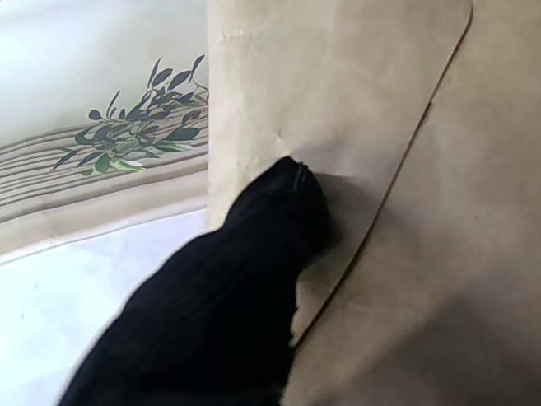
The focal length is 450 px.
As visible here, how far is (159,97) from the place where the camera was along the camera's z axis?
2.934 feet

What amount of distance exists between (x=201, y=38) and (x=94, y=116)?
25.4 centimetres

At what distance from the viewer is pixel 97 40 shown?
102.2 cm

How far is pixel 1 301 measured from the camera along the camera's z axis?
650mm

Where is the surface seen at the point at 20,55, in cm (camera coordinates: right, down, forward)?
(-53.1, -31.7, 108.3)

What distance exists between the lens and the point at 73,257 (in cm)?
66.4

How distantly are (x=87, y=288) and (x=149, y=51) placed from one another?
539mm

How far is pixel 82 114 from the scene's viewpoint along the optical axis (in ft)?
3.006

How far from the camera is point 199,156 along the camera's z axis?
750 mm

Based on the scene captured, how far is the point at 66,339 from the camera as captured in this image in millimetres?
582

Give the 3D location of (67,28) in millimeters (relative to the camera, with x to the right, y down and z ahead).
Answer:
(-428, -376, 1070)

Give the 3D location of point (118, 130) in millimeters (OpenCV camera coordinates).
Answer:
(-261, -126, 852)

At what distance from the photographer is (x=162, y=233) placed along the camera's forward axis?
0.648 meters

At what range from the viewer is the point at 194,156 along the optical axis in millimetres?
750
